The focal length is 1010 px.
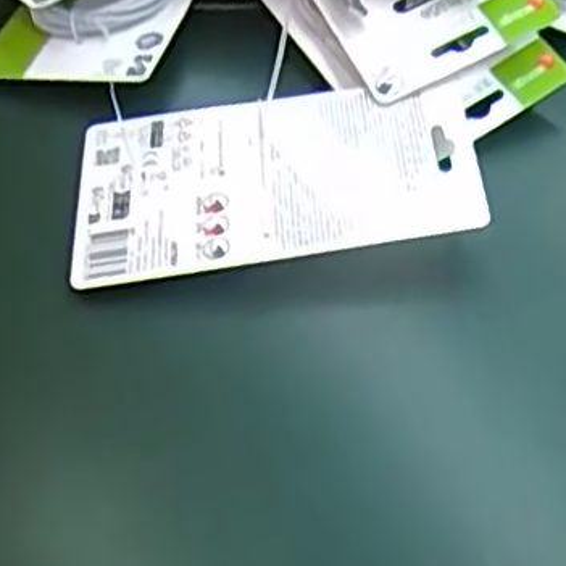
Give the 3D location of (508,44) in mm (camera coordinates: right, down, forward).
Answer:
(107, -114, 467)

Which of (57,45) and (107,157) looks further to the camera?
(57,45)

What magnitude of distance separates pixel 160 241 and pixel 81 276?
1.44 inches

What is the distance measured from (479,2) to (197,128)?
14.9cm

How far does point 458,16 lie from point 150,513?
334 millimetres

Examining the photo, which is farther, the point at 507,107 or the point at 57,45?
the point at 57,45

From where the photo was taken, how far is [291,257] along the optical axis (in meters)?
0.434

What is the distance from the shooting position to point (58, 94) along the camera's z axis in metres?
0.531

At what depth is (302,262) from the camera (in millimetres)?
441

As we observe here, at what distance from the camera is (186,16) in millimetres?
539

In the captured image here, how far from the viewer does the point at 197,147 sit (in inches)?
18.81

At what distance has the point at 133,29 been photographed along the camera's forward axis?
1.739 ft

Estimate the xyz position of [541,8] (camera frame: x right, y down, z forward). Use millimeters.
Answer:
(122, -130, 462)

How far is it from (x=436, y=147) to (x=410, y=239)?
0.048m

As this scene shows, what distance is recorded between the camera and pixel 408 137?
456 millimetres

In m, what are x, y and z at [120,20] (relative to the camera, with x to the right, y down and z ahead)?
(-0.086, -0.139, 0.533)

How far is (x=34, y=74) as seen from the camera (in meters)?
0.533

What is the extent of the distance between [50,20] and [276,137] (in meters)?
0.152

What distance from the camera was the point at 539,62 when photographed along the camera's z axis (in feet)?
1.555

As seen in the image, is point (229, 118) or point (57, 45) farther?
point (57, 45)

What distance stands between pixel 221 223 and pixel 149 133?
0.073 metres
